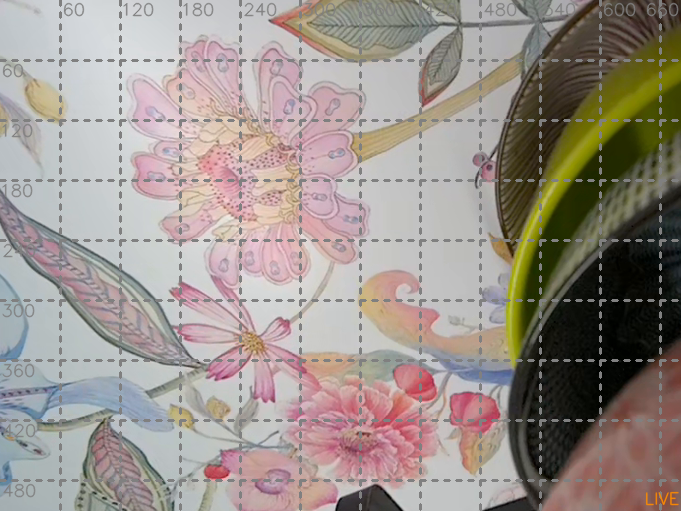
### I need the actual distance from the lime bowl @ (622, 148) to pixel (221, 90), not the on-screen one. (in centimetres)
The estimated distance from pixel (221, 90) to the lime bowl @ (622, 148) is 32 centimeters.

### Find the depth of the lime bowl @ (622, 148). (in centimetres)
In camera coordinates, the lime bowl @ (622, 148) has a depth of 10 centimeters.

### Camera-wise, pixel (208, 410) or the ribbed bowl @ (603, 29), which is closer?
Between pixel (208, 410) and the ribbed bowl @ (603, 29), the one closer to the camera is the ribbed bowl @ (603, 29).

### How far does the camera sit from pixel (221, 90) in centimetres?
Measured from the camera, pixel (221, 90) is 39 centimeters away.

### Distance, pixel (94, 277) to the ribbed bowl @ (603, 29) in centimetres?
The ribbed bowl @ (603, 29) lies at a distance from pixel (94, 277) of about 40 centimeters.

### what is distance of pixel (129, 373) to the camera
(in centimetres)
Pixel (129, 373) sits 51 centimeters from the camera.

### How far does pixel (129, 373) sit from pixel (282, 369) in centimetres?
The actual distance between pixel (282, 369) and pixel (129, 373) is close to 11 centimeters.

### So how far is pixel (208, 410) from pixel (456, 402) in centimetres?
The distance from pixel (208, 410) to pixel (456, 402) is 18 centimeters.

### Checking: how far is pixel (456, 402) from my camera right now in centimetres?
Pixel (456, 402) has a depth from the camera of 49 centimeters.

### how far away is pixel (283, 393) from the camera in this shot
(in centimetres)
Pixel (283, 393) sits 51 centimeters from the camera.

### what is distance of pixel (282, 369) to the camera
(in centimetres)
The z-distance from the camera to pixel (282, 369) is 49 centimeters.

